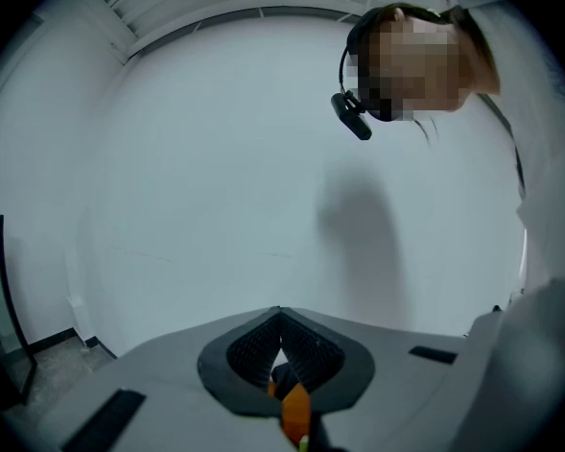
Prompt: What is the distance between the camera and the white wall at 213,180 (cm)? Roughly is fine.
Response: 46

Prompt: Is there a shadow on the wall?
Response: Yes, there is.

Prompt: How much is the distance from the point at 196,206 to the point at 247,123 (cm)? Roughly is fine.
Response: 36

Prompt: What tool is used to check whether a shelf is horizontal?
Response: A spirit level

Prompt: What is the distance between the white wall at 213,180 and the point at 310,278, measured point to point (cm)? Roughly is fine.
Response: 45

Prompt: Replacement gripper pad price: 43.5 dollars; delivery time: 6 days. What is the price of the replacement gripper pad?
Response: The replacement gripper pad costs 43.5 dollars.

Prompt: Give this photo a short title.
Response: Gripper view in a white room

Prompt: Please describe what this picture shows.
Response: A wide-angle view shows a dark gripper with an orange part over a pale surface, with a plain white wall behind it and a person in light clothing wearing a head-mounted device at the upper right.

